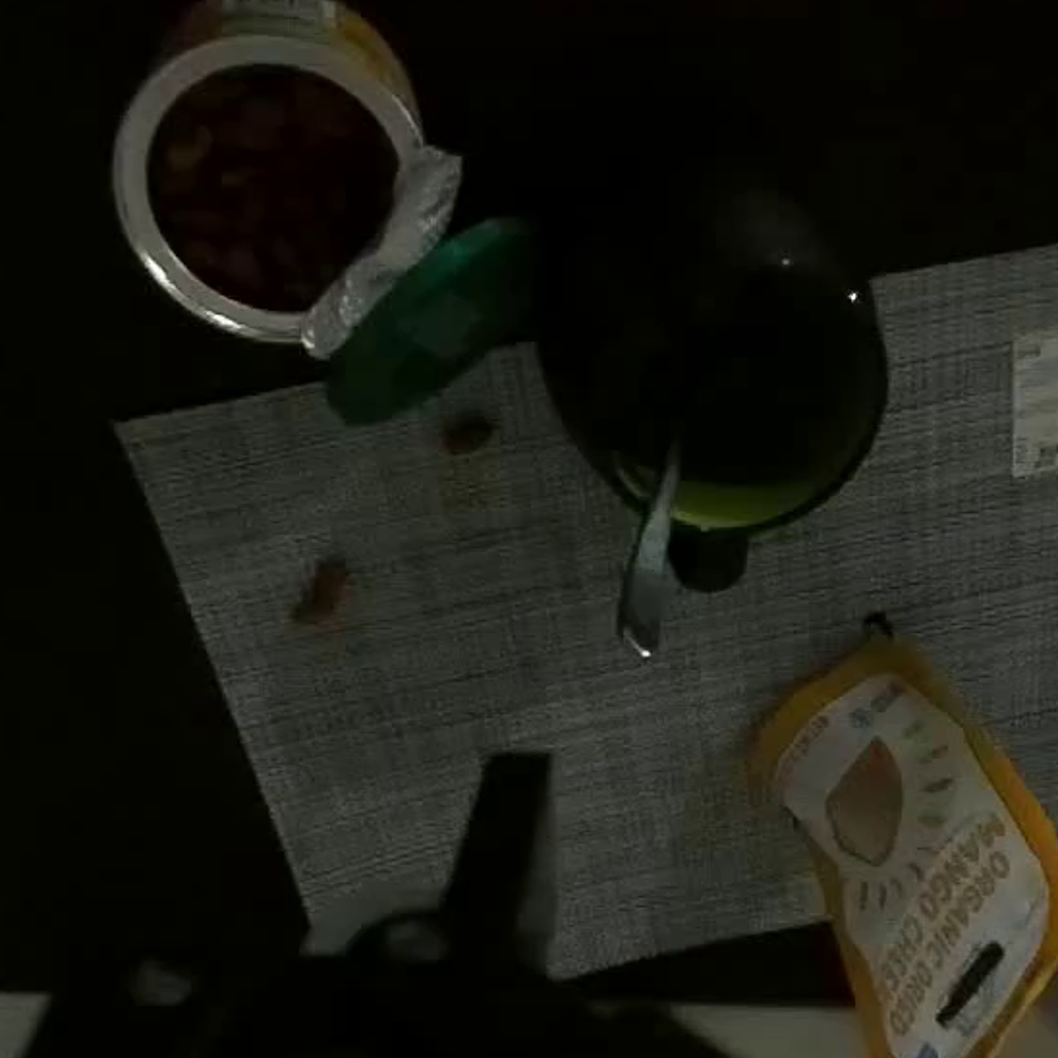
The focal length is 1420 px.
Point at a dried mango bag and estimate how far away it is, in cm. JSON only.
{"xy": [933, 885], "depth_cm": 52.8}
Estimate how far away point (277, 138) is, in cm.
39.5
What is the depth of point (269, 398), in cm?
49.0
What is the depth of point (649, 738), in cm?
61.3
